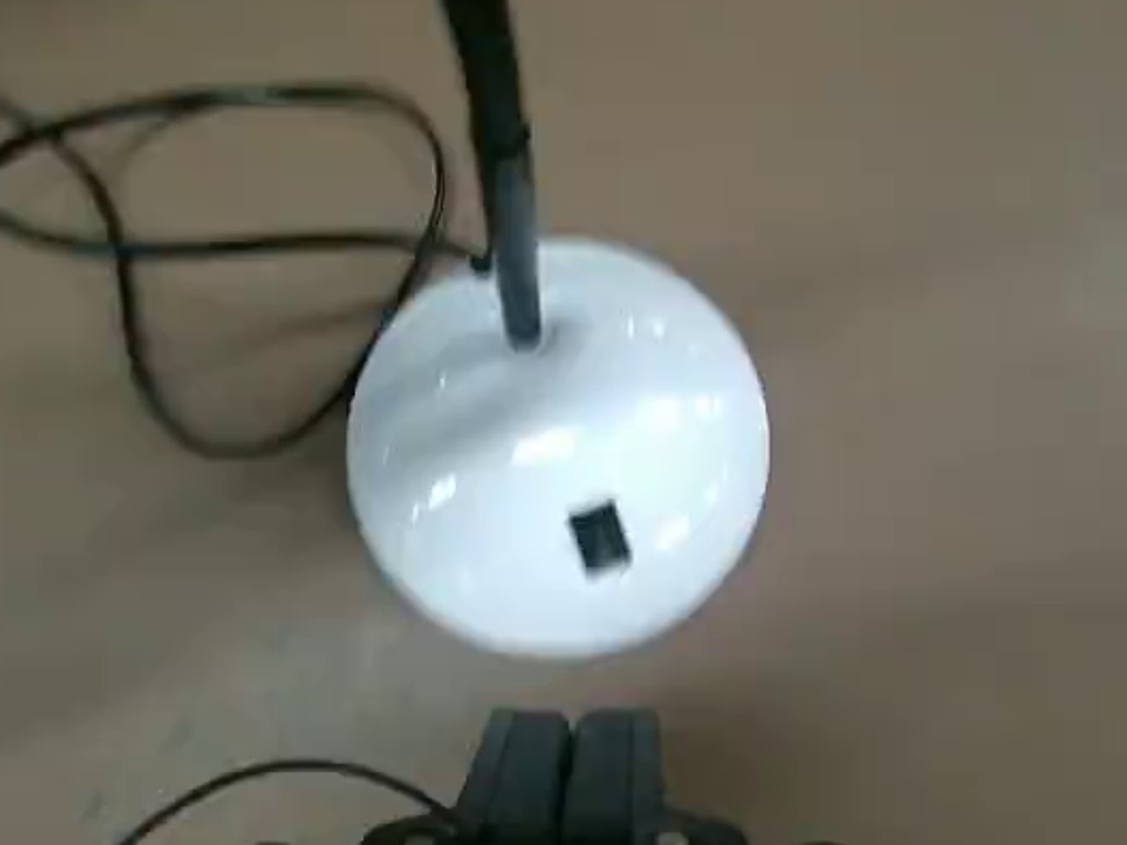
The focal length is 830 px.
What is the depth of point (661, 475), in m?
0.269
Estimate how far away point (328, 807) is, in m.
0.259
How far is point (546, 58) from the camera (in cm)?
30.5
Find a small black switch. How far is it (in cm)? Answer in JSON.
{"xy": [601, 535], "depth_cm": 24.7}
